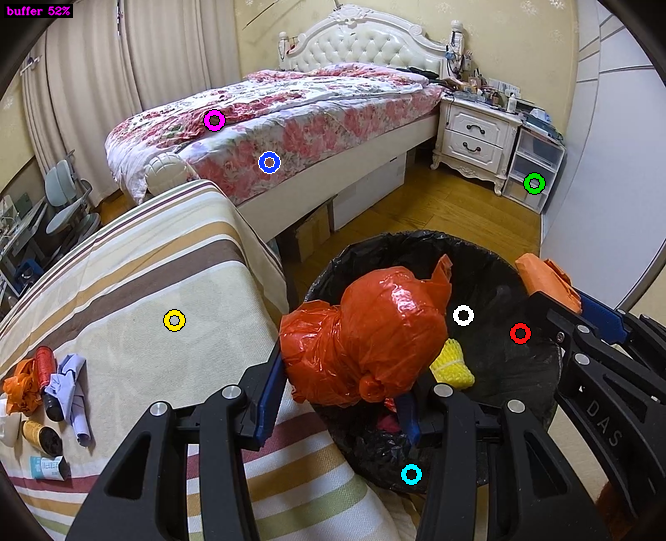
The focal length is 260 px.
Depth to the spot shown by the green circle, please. Approx. 120.8 cm.
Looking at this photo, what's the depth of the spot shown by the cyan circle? Approx. 14.1 cm.
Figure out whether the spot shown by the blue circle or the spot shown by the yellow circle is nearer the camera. The spot shown by the yellow circle.
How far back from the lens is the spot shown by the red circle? Approx. 23.6 cm.
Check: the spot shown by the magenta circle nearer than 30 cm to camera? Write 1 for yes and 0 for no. 0
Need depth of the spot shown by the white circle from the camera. Approx. 31.0 cm.
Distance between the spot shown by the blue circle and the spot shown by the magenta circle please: Approx. 20.0 cm.
